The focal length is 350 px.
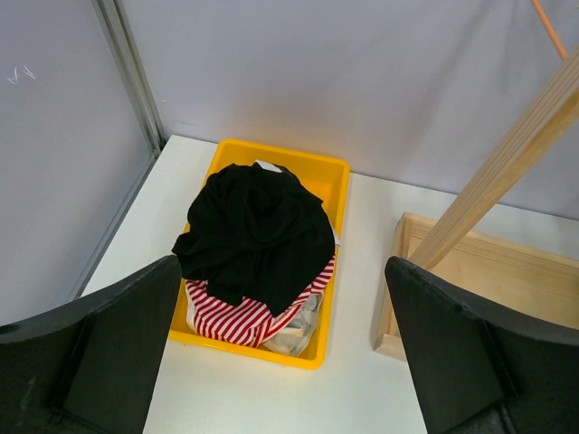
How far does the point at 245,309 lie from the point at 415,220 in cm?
33.6

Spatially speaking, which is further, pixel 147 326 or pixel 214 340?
pixel 214 340

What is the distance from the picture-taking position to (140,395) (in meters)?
0.108

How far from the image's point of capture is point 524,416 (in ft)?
0.222

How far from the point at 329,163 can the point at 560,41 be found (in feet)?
1.188

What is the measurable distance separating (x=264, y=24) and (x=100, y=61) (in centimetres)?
26.0

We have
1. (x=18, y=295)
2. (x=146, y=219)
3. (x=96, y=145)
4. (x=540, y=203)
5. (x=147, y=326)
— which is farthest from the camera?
(x=540, y=203)

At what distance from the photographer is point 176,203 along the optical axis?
65.5 cm

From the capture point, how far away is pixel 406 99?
54.8cm

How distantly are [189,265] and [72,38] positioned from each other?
0.346 metres

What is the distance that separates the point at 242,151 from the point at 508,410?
2.096ft

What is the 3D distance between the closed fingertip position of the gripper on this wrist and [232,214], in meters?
0.294

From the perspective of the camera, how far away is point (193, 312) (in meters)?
0.483

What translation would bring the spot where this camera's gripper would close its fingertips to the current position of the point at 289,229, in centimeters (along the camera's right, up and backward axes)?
(0.0, 0.8, -29.8)

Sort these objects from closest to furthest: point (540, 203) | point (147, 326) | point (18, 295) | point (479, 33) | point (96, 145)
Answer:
1. point (147, 326)
2. point (479, 33)
3. point (18, 295)
4. point (96, 145)
5. point (540, 203)

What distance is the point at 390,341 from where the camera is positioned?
50.1 centimetres

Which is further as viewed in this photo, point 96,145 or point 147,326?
point 96,145

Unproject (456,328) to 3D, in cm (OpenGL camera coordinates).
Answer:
(4.3, -2.8, -9.0)

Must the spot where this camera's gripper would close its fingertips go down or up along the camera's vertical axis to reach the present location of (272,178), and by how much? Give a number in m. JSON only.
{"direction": "up", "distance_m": 0.078}

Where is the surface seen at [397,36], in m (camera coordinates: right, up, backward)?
(0.144, 0.248, -0.472)

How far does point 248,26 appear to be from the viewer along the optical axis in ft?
1.659

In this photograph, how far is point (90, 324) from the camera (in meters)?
0.080

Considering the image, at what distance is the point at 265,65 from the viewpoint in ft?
1.812

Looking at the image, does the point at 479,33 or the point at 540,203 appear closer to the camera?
the point at 479,33

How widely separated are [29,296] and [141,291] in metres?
0.522

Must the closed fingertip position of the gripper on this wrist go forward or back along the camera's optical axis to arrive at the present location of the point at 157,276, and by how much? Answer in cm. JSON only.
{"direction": "back", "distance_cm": 2.9}

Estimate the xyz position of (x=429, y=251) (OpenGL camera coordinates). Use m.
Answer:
(0.188, -0.043, -0.479)
